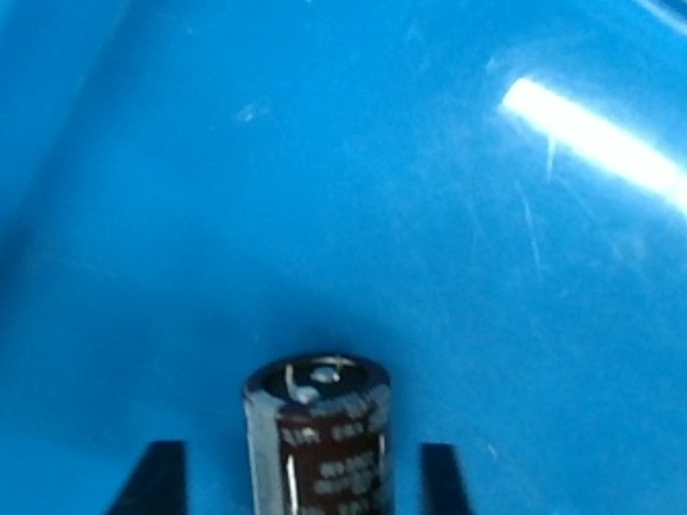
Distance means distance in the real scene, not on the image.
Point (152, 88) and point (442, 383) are 8.8 cm apart.
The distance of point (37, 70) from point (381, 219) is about 7.3 cm.
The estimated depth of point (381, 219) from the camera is 16.6 cm.
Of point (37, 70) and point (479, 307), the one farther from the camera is point (479, 307).
